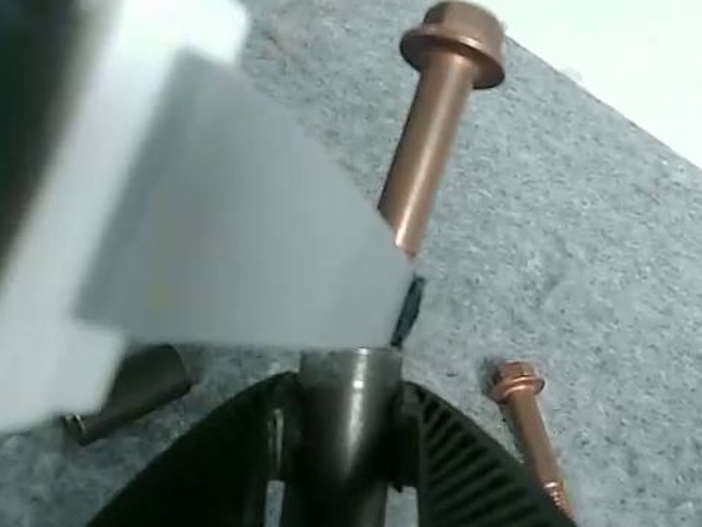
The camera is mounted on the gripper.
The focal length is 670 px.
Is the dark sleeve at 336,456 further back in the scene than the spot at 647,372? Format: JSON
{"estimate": false}
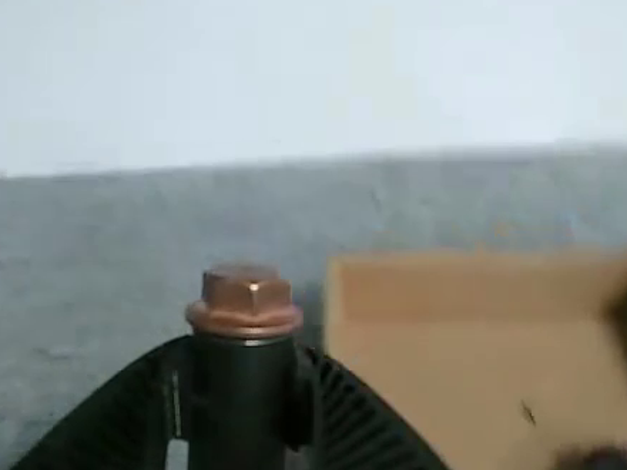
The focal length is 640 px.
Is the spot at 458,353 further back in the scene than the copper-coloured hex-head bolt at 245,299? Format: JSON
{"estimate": true}
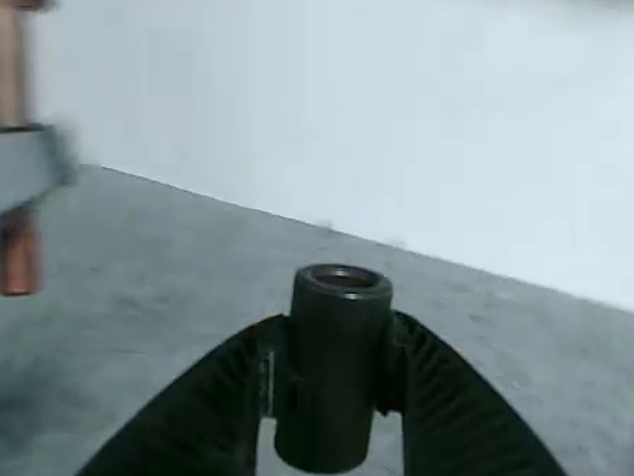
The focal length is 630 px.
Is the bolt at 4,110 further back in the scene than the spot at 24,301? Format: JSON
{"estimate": false}
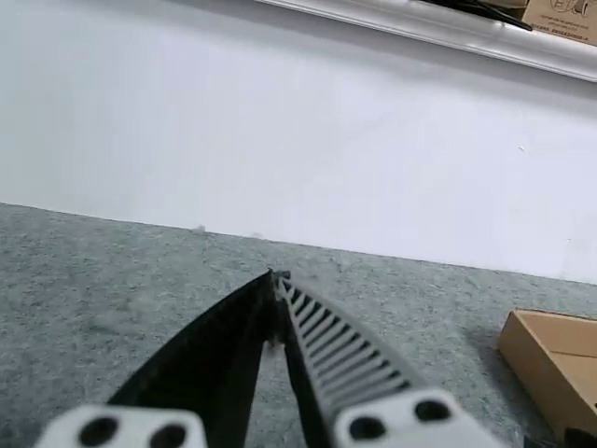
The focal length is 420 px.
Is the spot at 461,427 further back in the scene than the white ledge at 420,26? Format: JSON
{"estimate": false}
